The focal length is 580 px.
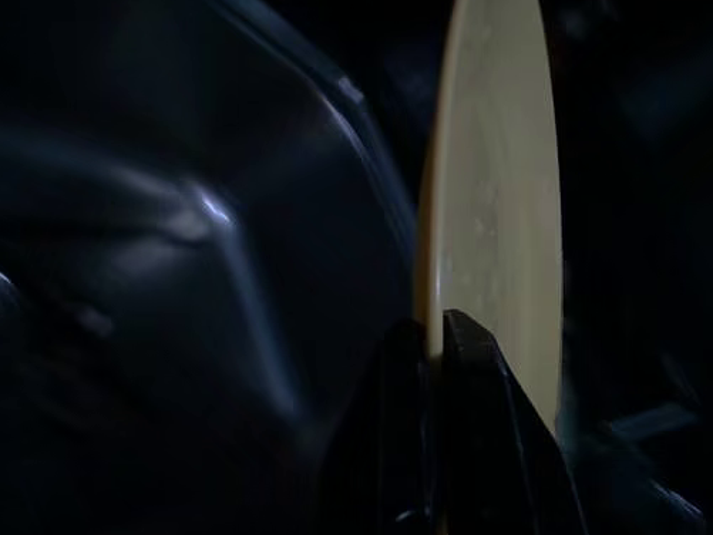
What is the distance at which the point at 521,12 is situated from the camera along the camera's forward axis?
179 millimetres

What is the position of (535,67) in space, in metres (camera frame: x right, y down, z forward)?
(0.062, -0.070, 0.197)

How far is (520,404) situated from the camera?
78 millimetres

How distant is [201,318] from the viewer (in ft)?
1.834

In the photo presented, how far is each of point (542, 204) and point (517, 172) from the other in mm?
22

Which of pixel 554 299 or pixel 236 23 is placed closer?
pixel 554 299

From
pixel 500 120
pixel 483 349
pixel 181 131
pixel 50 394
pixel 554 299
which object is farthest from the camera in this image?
pixel 181 131

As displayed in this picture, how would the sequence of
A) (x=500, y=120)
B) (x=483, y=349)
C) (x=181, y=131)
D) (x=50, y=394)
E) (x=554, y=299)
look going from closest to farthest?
(x=483, y=349) → (x=500, y=120) → (x=554, y=299) → (x=50, y=394) → (x=181, y=131)

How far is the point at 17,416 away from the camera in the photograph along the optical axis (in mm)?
386

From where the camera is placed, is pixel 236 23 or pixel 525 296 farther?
pixel 236 23

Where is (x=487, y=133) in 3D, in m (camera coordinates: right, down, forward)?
(0.043, -0.045, 0.189)

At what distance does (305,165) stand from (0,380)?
31.8 centimetres

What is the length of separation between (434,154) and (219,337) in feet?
1.618

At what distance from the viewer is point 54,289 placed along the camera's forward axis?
0.448 metres

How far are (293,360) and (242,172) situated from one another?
0.641 ft

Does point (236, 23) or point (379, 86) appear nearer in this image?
point (236, 23)

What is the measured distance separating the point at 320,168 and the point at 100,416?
0.976 feet

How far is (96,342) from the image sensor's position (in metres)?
0.459

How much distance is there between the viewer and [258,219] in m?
0.609

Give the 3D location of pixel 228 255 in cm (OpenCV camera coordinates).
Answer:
(-13.0, -1.3, 60.4)

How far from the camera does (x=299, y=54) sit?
51.2cm

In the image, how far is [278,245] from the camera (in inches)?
23.71

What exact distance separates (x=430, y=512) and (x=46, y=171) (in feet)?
1.624
